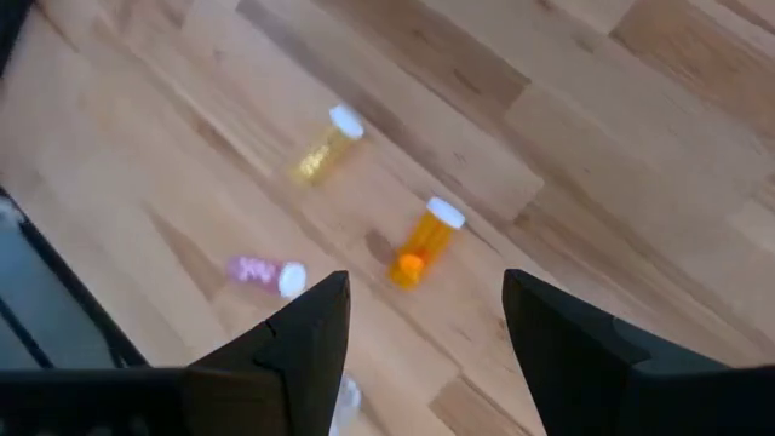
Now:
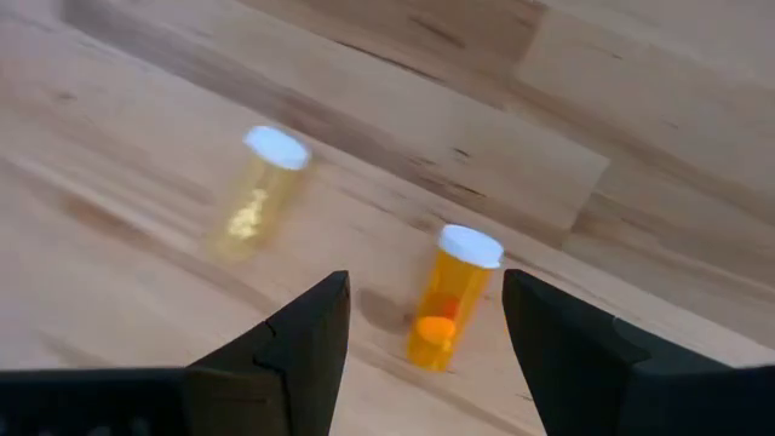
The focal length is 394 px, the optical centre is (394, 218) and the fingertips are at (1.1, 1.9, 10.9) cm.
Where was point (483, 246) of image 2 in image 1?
[453, 216]
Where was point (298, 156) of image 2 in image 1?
[357, 131]
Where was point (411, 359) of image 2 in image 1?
[390, 284]
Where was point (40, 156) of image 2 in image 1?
[191, 88]
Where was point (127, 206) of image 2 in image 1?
[236, 135]
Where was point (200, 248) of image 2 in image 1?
[275, 175]
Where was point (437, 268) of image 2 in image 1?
[420, 224]
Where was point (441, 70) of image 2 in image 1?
[460, 103]
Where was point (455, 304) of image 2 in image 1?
[425, 249]
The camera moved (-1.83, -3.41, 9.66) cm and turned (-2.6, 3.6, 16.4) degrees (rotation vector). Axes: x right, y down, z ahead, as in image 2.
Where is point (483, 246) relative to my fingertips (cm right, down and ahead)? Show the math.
In image 1: (453, 216)
Lens distortion: small
Corrected for the turn = (453, 216) rotated by (2.6, -3.6, -16.4) degrees = (423, 185)
Disparity in y = 185 - 246 = -61 px
Pixels from centre = 185 - 218 = -33 px
Depth = (focal length · move down - pixels from centre · move ahead) / disparity = (394 · (-3.41) - (-33) · 9.66) / (-61) = (-1343.54 - (-318.78)) / (-61) = -1024.76 / (-61) = 16.8 cm
Right of the camera = (x - centre x) · depth / focal length = (483 - 394) · 16.8 / 394 = 3.8 cm
Down from the camera = (y - centre y) · depth / focal length = (246 - 218) · 16.8 / 394 = 1.2 cm
Offset = (right, down, depth) - fingertips = (3.8, 1.2, 16.8) - (1.1, 1.9, 10.9) = (2.7, -0.7, 5.9) cm
If I closed now, would that point be between the fingertips? no
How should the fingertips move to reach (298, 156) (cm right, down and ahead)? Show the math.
In image 1: (357, 131)
Lens distortion: small
Corrected for the turn = (357, 131) rotated by (2.6, -3.6, -16.4) degrees = (305, 129)
Disparity in y = 129 - 156 = -27 px
Pixels from centre = 129 - 218 = -89 px
Depth = (focal length · move down - pixels from centre · move ahead) / disparity = (394 · (-3.41) - (-89) · 9.66) / (-27) = (-1343.54 - (-859.74)) / (-27) = -483.8 / (-27) = 17.9 cm
Right of the camera = (x - centre x) · depth / focal length = (298 - 394) · 17.9 / 394 = -4.4 cm
Down from the camera = (y - centre y) · depth / focal length = (156 - 218) · 17.9 / 394 = -2.8 cm
Offset = (right, down, depth) - fingertips = (-4.4, -2.8, 17.9) - (1.1, 1.9, 10.9) = (-5.5, -4.7, 7.0) cm
If I closed now, would that point be between the fingertips? no
